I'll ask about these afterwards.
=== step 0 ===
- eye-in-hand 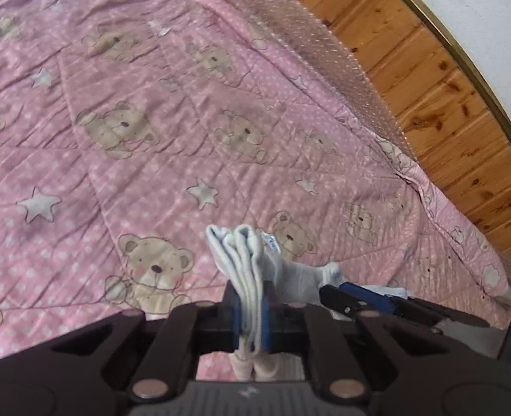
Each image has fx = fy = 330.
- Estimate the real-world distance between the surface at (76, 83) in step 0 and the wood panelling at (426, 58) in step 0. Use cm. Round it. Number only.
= 47
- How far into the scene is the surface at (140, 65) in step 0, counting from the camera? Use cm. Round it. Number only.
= 30
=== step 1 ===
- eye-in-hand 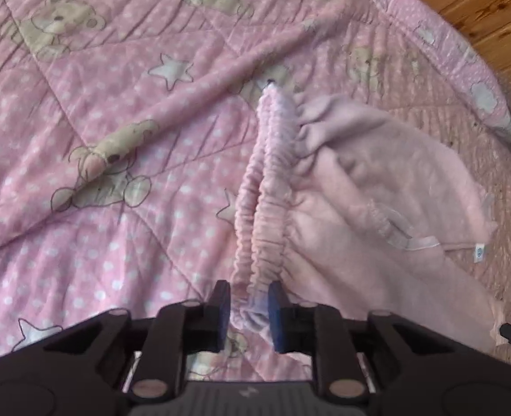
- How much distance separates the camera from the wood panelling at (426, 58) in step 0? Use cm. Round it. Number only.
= 42
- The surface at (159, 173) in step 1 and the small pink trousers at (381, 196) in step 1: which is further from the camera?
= small pink trousers at (381, 196) in step 1
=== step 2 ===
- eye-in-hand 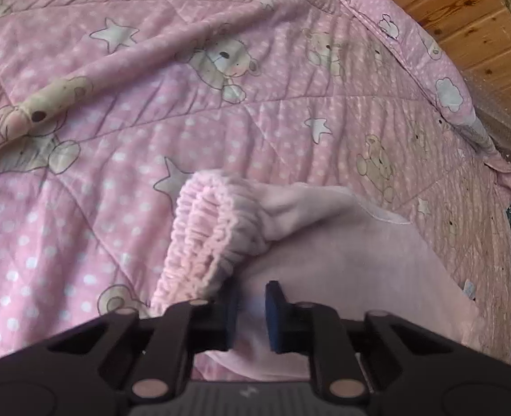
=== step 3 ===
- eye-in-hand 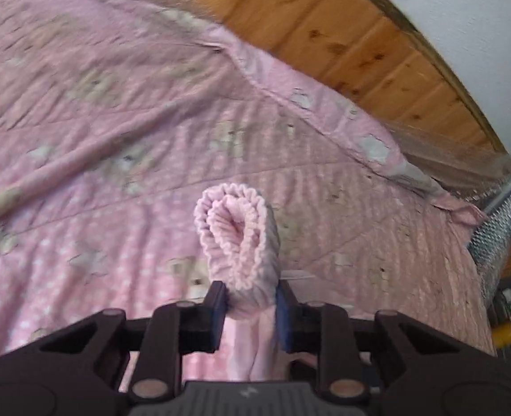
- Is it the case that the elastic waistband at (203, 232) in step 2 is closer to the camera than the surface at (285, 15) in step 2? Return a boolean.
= true
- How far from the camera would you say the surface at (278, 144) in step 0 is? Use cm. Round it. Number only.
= 37
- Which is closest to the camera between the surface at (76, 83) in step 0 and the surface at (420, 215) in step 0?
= surface at (76, 83) in step 0
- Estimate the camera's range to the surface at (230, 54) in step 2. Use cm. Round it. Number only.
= 21
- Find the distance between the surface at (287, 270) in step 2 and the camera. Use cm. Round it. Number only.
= 18
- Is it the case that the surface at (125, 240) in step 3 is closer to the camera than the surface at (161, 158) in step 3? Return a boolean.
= true
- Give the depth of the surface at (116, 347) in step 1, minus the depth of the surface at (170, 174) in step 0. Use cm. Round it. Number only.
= -18
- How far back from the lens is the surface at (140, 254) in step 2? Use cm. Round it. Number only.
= 14
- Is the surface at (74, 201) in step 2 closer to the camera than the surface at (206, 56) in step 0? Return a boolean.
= true
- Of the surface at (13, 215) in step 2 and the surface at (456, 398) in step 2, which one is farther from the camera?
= surface at (13, 215) in step 2
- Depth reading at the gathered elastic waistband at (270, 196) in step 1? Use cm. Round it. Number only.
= 19
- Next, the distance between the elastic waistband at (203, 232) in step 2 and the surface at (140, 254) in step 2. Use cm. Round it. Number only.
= 3
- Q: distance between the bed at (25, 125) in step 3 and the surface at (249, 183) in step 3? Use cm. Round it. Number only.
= 23
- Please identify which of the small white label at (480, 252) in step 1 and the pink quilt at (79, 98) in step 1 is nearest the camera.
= pink quilt
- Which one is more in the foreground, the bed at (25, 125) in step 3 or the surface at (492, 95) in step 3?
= bed at (25, 125) in step 3
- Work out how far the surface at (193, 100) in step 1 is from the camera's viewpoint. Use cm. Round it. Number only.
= 19
